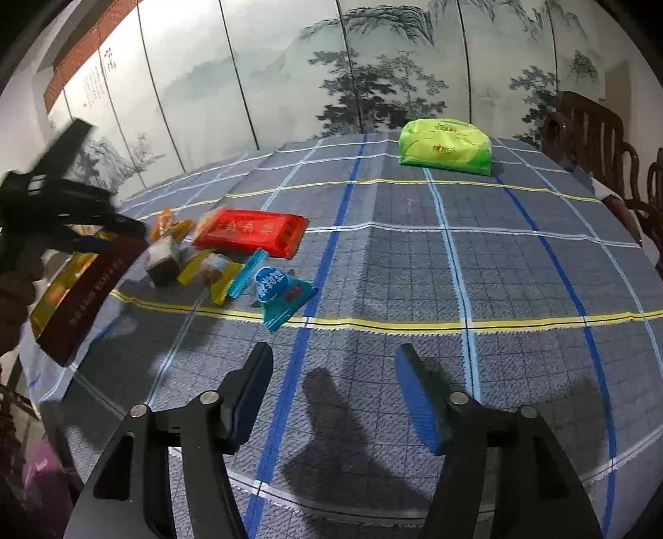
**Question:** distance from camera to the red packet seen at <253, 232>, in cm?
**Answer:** Maybe 23.8 centimetres.

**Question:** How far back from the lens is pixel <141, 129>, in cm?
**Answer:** Approximately 101.2 centimetres.

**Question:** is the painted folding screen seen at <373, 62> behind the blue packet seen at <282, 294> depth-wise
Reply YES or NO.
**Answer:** YES.

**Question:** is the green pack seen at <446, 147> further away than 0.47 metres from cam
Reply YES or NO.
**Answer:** NO.

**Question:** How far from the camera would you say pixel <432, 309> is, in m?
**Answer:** Its depth is about 0.160 metres.

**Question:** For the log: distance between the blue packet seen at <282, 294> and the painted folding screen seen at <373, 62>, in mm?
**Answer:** I get 1041 millimetres.

